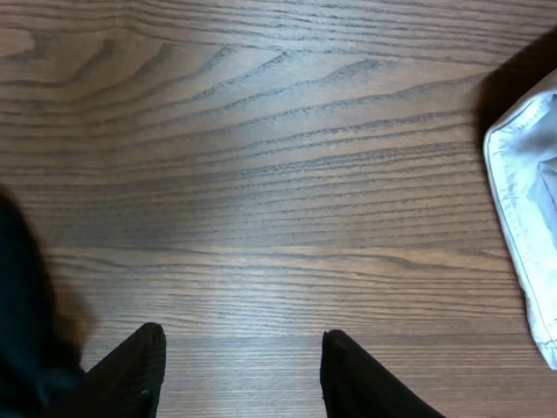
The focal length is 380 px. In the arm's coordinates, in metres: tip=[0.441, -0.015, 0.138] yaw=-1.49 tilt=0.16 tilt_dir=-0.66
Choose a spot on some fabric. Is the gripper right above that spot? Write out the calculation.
Fabric: at (550, 143)
Where the gripper would land: (219, 187)
Offset right in the image ~ 0.204 m
Offset up in the image ~ 0.028 m
Image right, in the arm's axes = (cos(yaw), sin(yaw)) = (cos(-1.49), sin(-1.49)) = (0.081, -0.997)
Image up, in the arm's axes = (-sin(yaw), cos(yaw)) = (0.997, 0.081)
Move = offset right * image right + offset up * image up = 0.204 * (0.081, -0.997) + 0.028 * (0.997, 0.081) = (0.044, -0.201) m
Goal = tip + move = (0.441, -0.015) + (0.044, -0.201) = (0.485, -0.216) m
Length of the move = sqrt(0.044**2 + (-0.201)**2) = 0.206 m
Lined up (within 0.02 m)? 0.206 >= 0.02, so no
